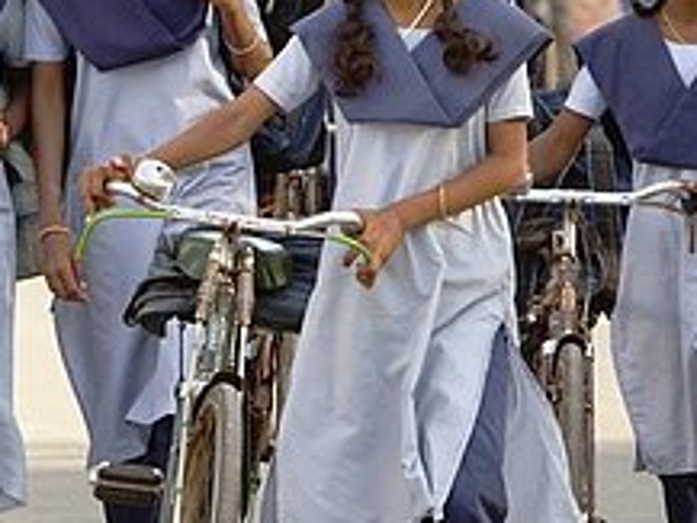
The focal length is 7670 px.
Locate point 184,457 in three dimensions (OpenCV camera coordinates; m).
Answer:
(-0.27, 0.33, 12.81)

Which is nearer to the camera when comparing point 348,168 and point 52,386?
point 348,168

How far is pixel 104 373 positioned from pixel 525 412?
1801mm

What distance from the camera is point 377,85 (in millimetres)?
13140

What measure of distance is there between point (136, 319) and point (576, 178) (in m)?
2.05

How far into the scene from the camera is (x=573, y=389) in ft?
46.9

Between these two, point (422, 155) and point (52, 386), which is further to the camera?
point (52, 386)

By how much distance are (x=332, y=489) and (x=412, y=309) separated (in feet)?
1.14

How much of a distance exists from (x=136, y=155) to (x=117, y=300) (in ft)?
3.31

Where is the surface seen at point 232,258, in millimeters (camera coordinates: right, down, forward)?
(-195, -5, 12939)

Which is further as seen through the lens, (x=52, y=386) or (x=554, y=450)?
(x=52, y=386)

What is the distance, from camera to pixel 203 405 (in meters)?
12.8

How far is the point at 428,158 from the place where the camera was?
43.2ft

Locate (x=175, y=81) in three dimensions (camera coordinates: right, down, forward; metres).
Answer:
(-0.33, -0.35, 14.80)

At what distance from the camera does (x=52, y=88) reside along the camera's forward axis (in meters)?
14.9

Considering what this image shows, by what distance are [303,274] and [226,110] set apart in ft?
1.04

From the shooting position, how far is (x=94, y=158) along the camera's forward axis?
585 inches

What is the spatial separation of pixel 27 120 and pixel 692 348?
1.38 m

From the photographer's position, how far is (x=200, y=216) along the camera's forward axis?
494 inches

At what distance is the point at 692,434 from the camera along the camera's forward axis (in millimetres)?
15027

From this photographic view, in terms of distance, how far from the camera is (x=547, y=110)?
15303mm
